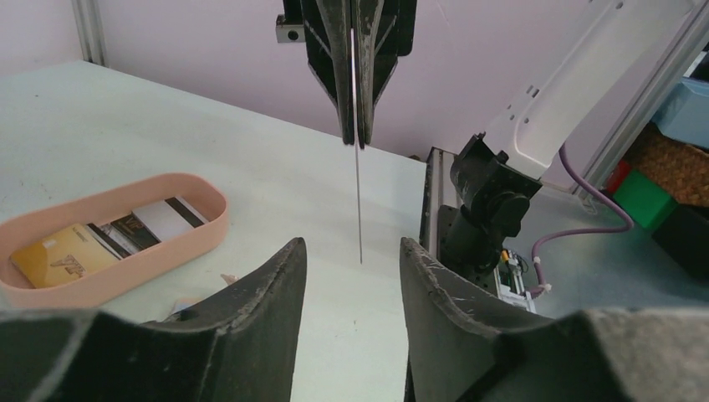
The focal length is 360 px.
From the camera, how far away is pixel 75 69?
653 mm

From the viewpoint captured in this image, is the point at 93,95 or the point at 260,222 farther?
the point at 93,95

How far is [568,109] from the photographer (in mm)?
327

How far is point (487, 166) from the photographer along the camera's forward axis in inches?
14.51

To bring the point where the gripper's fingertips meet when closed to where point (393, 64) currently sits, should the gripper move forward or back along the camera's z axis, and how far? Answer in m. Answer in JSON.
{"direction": "forward", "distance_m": 0.050}

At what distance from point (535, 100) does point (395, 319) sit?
24.9 cm

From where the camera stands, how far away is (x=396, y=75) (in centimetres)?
65.9

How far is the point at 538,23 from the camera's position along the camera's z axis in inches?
22.55

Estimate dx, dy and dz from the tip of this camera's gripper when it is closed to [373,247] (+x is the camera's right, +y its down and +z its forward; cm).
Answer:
(2.2, 3.8, 29.1)

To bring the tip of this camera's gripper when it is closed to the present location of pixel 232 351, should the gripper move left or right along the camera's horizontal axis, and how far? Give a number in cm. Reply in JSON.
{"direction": "left", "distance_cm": 2.0}

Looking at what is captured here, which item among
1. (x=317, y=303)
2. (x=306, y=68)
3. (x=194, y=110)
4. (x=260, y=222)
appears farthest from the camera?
(x=306, y=68)

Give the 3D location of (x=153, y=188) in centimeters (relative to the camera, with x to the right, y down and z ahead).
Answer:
(-22.2, -1.4, 39.0)

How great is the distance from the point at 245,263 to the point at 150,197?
0.427ft

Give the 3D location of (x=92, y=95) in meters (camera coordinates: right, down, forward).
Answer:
(-0.436, -0.175, 0.587)

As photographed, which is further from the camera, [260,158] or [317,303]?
[260,158]

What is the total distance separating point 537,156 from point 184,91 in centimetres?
62.4

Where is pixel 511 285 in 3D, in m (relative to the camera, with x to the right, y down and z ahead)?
(0.189, 0.101, 0.437)

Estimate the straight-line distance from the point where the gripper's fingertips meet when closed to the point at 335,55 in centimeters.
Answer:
7.9

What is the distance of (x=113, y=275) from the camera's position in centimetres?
29.0

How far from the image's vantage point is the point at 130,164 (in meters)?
0.465

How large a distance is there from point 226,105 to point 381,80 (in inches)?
22.05

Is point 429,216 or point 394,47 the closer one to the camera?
point 394,47

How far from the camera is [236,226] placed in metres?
0.416

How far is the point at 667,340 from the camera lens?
0.031m

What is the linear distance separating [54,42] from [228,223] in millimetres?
559

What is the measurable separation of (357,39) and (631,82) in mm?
634

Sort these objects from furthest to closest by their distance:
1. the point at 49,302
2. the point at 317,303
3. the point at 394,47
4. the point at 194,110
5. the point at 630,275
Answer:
the point at 194,110 > the point at 630,275 > the point at 317,303 > the point at 49,302 > the point at 394,47
